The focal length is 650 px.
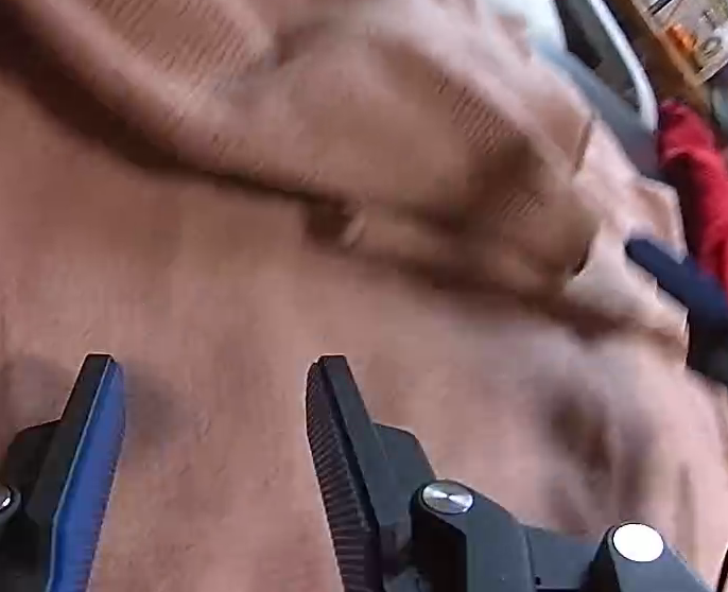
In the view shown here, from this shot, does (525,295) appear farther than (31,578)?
Yes

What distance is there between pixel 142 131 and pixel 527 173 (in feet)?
0.458

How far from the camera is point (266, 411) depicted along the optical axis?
0.166 m

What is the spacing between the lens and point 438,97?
217 mm

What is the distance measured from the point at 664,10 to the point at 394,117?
60.44 inches

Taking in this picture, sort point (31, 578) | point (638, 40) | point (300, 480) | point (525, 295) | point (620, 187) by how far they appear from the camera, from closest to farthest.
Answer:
point (31, 578) < point (300, 480) < point (525, 295) < point (620, 187) < point (638, 40)

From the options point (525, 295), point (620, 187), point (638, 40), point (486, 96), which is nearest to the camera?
point (486, 96)

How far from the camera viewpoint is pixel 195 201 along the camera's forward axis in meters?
0.180

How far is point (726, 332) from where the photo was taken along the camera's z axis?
26.9 centimetres

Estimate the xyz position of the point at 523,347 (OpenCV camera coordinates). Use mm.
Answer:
(64, 21, 256)

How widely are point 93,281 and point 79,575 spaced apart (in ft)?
0.283

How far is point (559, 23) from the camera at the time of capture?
3.350 feet

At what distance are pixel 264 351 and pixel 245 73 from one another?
0.086 metres

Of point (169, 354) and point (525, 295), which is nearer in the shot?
point (169, 354)

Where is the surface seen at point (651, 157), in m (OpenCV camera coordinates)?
(0.327, -0.139, 0.674)

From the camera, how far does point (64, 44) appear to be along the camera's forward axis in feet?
0.491

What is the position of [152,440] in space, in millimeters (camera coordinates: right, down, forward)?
(-47, 34, 142)

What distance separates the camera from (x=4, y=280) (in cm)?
13.3

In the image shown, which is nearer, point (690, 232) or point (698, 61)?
point (690, 232)

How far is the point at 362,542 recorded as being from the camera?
3.45 inches

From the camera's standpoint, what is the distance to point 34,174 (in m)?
0.149

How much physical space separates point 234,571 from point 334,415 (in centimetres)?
5.9

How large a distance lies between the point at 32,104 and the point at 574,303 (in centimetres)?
24.5
